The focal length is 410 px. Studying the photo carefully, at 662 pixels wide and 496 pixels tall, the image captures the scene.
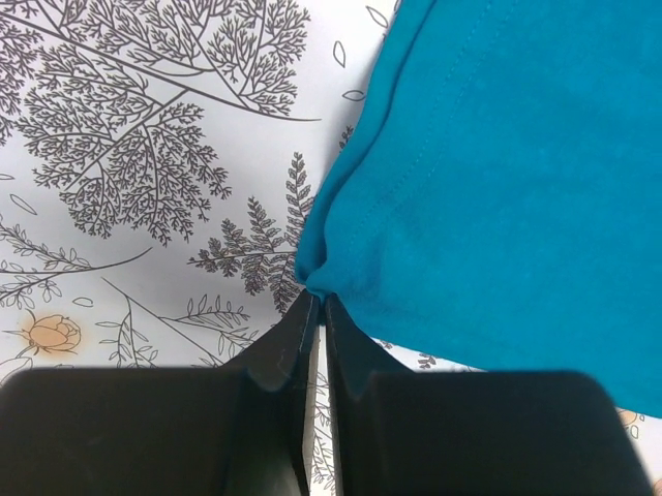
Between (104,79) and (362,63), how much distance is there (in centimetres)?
7.5

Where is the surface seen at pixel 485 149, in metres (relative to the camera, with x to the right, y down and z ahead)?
(0.052, -0.033, 0.129)

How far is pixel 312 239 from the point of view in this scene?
140 mm

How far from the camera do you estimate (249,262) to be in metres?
0.144

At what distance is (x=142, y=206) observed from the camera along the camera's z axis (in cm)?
13.3

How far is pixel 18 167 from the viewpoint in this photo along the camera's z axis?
0.411 ft

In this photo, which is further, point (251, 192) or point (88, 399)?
point (251, 192)

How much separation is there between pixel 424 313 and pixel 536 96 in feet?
0.270

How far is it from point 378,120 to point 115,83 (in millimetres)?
78

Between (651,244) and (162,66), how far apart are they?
0.177m

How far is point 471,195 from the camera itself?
0.135 m

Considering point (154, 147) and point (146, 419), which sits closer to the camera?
point (146, 419)

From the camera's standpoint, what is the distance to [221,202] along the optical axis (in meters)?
0.134

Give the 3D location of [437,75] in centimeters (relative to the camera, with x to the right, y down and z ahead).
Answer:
(3.4, -5.2, 11.9)

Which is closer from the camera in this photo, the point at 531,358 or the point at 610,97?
the point at 610,97

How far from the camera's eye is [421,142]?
0.417ft

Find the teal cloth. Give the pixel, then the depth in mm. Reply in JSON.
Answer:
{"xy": [497, 186], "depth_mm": 134}

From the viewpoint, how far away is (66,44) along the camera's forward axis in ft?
0.366
